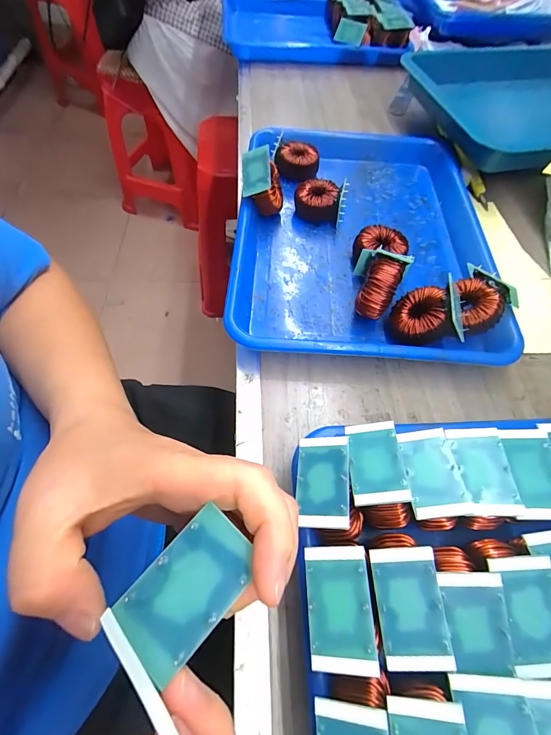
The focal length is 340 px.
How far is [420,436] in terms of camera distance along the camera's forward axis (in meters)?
0.206

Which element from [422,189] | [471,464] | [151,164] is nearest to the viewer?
[471,464]

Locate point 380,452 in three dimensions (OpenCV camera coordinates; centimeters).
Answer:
(6.2, 5.0, 20.0)

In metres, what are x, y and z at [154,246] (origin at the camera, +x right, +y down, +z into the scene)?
(-0.492, -0.494, 1.381)

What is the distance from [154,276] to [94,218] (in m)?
0.514

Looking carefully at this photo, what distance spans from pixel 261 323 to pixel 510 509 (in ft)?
0.716

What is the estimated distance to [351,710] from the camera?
0.141 metres

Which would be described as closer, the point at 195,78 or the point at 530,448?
the point at 530,448

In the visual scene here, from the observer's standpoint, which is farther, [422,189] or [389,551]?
[422,189]

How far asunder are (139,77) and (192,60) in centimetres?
20.1

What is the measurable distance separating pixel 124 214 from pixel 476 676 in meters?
1.716

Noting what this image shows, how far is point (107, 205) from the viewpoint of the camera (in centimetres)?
151.6

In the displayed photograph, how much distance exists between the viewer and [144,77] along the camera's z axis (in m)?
1.030

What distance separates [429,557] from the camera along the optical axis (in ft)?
0.544

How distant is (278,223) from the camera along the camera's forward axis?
38.5 cm

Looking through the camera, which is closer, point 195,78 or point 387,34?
point 387,34

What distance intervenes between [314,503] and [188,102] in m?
1.276

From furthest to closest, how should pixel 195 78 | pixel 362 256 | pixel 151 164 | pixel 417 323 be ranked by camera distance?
pixel 151 164
pixel 195 78
pixel 362 256
pixel 417 323

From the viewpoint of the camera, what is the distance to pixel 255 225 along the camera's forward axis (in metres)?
0.354

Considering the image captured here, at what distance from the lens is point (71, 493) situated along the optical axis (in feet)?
0.412

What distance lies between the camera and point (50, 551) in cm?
11.2

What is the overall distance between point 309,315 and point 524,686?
10.32 inches

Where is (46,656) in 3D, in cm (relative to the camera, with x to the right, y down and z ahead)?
(-12.4, 15.7, 18.4)
